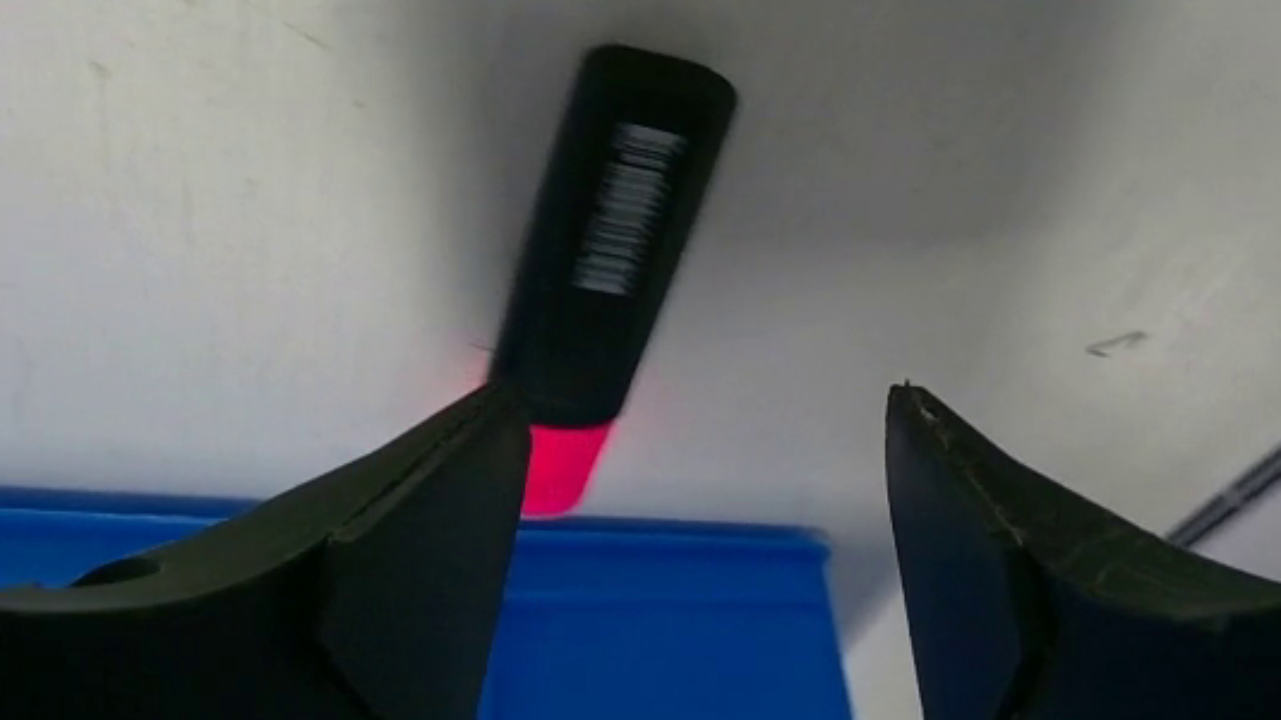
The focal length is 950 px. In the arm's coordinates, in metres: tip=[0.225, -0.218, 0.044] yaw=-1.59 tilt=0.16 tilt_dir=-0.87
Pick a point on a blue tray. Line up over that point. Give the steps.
Blue tray: pixel (668, 716)
Where the gripper would land: (688, 264)
Offset right in the image: about -0.012 m
Offset up in the image: about -0.092 m
Image right, in the arm's axes = (cos(yaw), sin(yaw)) = (cos(-1.59), sin(-1.59)) = (-0.019, -1.000)
Image up, in the arm's axes = (-sin(yaw), cos(yaw)) = (1.000, -0.019)
Move = offset right * image right + offset up * image up = -0.012 * (-0.019, -1.000) + (-0.092) * (1.000, -0.019) = (-0.092, 0.014) m
Target = tip + move = (0.225, -0.218) + (-0.092, 0.014) = (0.133, -0.204) m
Distance to move = sqrt((-0.092)^2 + 0.014^2) = 0.093 m
Already lined up (within 0.02 m)? 0.093 >= 0.02, so no
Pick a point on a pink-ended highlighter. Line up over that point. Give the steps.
Pink-ended highlighter: pixel (646, 121)
Where the gripper would land: (688, 264)
Offset right in the image: about -0.006 m
Offset up in the image: about 0.040 m
Image right, in the arm's axes = (cos(yaw), sin(yaw)) = (cos(-1.59), sin(-1.59)) = (-0.019, -1.000)
Image up, in the arm's axes = (-sin(yaw), cos(yaw)) = (1.000, -0.019)
Move = offset right * image right + offset up * image up = -0.006 * (-0.019, -1.000) + 0.040 * (1.000, -0.019) = (0.040, 0.005) m
Target = tip + move = (0.225, -0.218) + (0.040, 0.005) = (0.265, -0.213) m
Distance to move = sqrt(0.040^2 + 0.005^2) = 0.040 m
Already lined up (within 0.02 m)? 0.040 >= 0.02, so no
